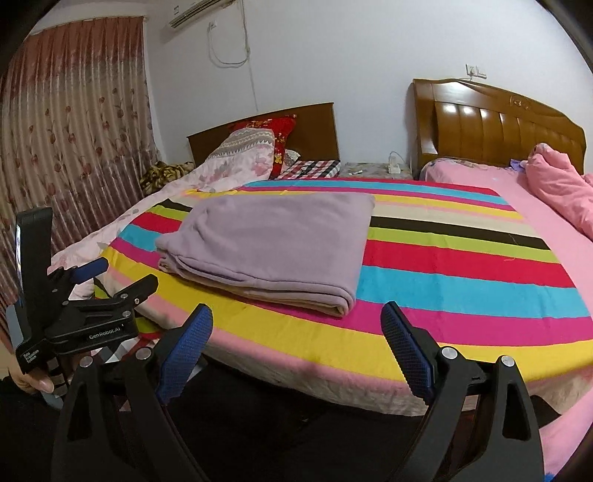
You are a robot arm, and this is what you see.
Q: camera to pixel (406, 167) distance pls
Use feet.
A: 4.4
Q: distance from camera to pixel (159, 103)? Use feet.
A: 5.8
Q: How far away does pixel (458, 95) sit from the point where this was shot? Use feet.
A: 3.1
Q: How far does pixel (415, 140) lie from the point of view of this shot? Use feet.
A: 4.4
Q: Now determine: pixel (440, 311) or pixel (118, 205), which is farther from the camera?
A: pixel (118, 205)
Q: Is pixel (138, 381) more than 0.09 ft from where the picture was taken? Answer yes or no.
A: yes
